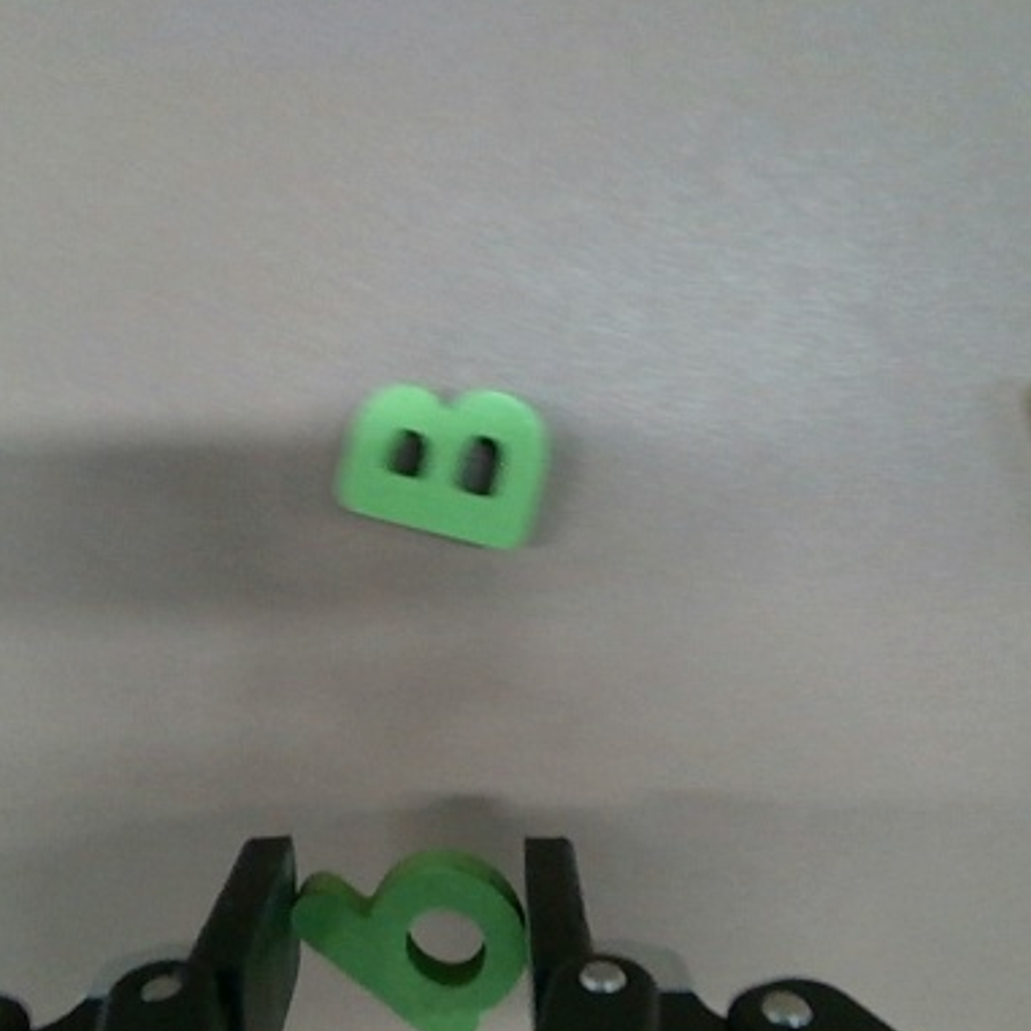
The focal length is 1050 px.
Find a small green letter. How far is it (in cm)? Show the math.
Location: (437, 466)
Opposite edges: (349, 433), (541, 481)
Size in the image = √((541 - 349)² + (481 - 433)²) = 198 px
True size ≈ 3.1 cm
Depth = focal length × true size / size in the image = 1050 × 3.1 / 198 = 16.4 cm
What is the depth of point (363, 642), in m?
0.17
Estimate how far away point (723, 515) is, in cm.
17.2
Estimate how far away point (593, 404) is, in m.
0.17
